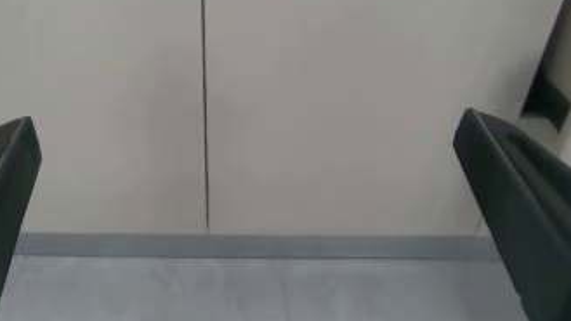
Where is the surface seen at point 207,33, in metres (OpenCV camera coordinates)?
(-0.094, -0.150, 0.663)

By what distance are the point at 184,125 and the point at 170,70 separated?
0.287 ft

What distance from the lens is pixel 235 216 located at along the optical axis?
0.868 metres

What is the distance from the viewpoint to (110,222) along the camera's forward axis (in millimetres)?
852

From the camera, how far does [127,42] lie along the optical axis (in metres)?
0.658

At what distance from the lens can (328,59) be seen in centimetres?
70.3

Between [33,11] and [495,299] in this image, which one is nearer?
[33,11]

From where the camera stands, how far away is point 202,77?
703 millimetres

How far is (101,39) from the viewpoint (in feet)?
2.137

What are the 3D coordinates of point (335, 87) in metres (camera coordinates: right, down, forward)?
(0.060, -0.092, 0.731)

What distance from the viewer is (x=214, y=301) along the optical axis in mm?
920

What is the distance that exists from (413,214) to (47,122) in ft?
1.814

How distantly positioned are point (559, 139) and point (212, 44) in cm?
43.9

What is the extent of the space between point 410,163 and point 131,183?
0.398m

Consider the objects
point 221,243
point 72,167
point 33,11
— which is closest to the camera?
point 33,11

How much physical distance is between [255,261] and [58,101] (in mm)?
455

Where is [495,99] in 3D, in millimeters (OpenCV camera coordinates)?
(263, -78, 764)

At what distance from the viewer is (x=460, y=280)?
0.997 meters

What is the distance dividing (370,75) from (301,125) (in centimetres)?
11.1

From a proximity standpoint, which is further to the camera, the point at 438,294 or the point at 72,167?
the point at 438,294

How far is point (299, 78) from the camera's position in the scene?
0.716 m

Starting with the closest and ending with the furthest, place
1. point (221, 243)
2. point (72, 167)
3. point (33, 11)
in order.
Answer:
point (33, 11)
point (72, 167)
point (221, 243)
